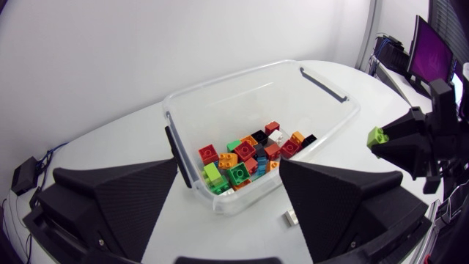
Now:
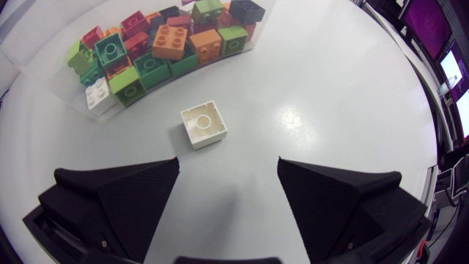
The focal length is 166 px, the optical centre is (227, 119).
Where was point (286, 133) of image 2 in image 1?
hidden
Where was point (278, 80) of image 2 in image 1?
hidden
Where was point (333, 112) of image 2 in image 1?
hidden
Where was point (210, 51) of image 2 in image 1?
hidden
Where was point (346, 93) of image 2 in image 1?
hidden
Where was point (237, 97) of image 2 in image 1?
hidden
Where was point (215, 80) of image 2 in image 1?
hidden
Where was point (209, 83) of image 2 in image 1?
hidden
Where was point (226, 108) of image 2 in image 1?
hidden
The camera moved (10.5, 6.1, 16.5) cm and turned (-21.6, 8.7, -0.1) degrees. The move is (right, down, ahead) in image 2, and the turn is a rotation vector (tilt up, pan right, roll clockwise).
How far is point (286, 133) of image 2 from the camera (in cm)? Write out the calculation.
Same point in image 1: hidden, so can't triangulate
Estimated depth ≈ 16.6 cm
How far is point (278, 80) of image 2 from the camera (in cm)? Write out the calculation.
Same point in image 1: hidden, so can't triangulate
Estimated depth ≈ 19.4 cm
